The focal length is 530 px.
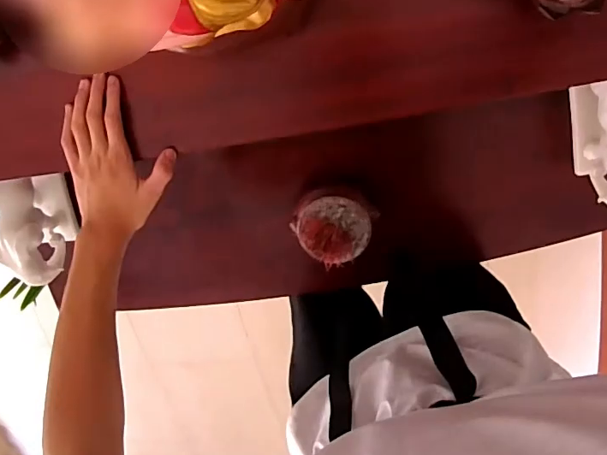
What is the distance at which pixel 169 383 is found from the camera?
194.6 cm

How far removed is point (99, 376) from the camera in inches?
18.01

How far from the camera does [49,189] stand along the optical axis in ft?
2.885

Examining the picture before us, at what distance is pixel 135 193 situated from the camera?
0.564 metres

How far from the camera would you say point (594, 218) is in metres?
0.823

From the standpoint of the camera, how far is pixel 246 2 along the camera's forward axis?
24.8 centimetres

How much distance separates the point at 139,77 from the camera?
0.545 meters

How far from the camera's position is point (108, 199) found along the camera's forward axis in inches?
21.83

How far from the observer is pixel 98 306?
497mm
